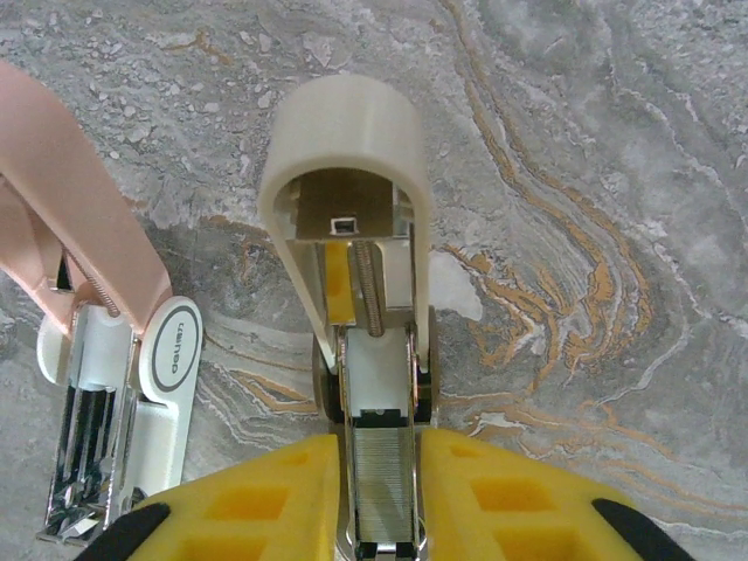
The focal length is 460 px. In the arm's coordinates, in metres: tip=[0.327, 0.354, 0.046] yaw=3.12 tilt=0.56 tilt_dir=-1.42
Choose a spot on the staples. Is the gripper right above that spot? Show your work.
Staples: pixel (383, 490)
Where the gripper would land: (384, 444)
Error right in the picture ~ -0.001 m
Error up in the picture ~ -0.010 m
Picture right, in the arm's axes = (cos(yaw), sin(yaw)) = (cos(3.12), sin(3.12)) = (-1.000, 0.022)
Picture up, in the arm's axes = (-sin(yaw), cos(yaw)) = (-0.022, -1.000)
Move = error right * picture right + error up * picture up = -0.001 * (-1.000, 0.022) + (-0.010) * (-0.022, -1.000) = (0.001, 0.010) m
Goal = tip + move = (0.327, 0.354) + (0.001, 0.010) = (0.328, 0.364) m
Distance to move = sqrt(0.001**2 + 0.010**2) = 0.010 m
Lined up (within 0.02 m)? 0.010 < 0.02, so yes
